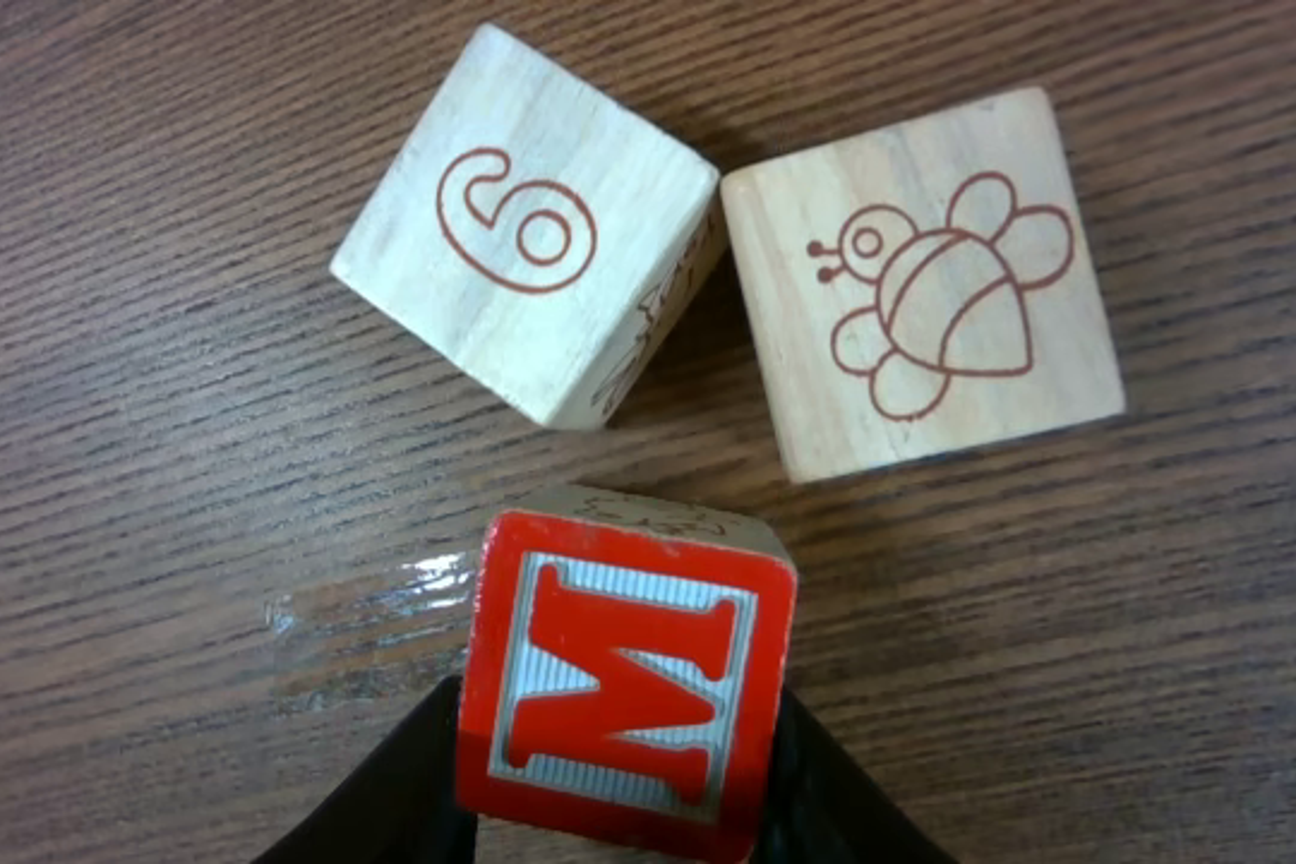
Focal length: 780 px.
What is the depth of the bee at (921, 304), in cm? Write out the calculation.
Real span ≈ 2.1 cm
Edge pixels: (832, 331), (1071, 260)
Span in pixels = √((1071 − 832)² + (331 − 260)²) = 249 px
Distance from the camera = focal length × real span ÷ span in pixels = 780 × 2.1 ÷ 249 = 6.6 cm
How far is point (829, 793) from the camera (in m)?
0.07
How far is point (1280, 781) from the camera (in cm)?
9.1
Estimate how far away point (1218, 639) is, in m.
0.09
